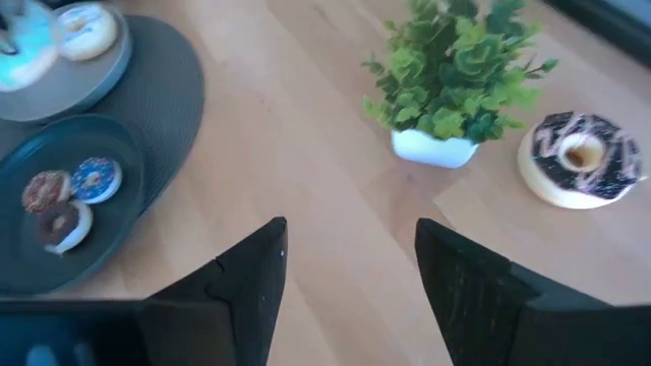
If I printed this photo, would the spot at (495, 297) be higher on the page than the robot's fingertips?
No.
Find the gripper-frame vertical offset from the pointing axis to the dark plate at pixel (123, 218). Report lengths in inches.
3.6 inches down.
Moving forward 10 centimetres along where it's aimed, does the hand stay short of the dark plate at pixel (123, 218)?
Yes.
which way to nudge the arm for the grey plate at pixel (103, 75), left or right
Left.
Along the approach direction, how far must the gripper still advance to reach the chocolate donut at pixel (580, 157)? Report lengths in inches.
Around 6.2 inches.
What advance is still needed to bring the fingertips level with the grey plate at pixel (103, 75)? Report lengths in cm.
Around 33.0 centimetres.
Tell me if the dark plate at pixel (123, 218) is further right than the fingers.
No.
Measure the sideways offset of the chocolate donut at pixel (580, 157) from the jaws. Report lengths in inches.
7.6 inches to the right.
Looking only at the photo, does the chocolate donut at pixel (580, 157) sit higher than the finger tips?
Yes.
